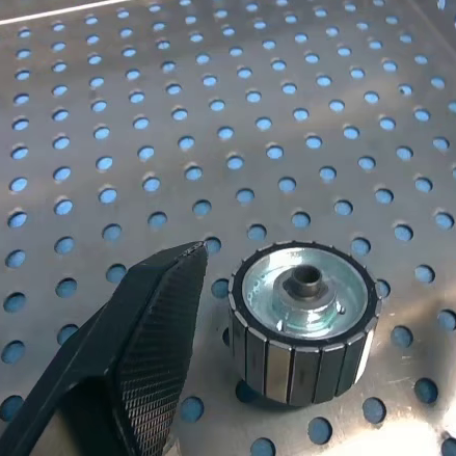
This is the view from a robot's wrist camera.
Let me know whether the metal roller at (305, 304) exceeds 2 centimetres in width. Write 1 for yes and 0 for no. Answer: 1
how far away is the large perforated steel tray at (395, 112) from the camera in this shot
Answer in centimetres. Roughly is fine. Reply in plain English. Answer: The camera is separated from the large perforated steel tray at (395, 112) by 17 centimetres.
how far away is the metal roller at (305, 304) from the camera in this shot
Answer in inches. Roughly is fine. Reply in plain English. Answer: The range from the camera to the metal roller at (305, 304) is 4 inches.
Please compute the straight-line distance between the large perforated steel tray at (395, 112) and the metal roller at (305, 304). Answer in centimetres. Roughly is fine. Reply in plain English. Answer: Taking depth into account, the large perforated steel tray at (395, 112) and the metal roller at (305, 304) are 10 centimetres apart.
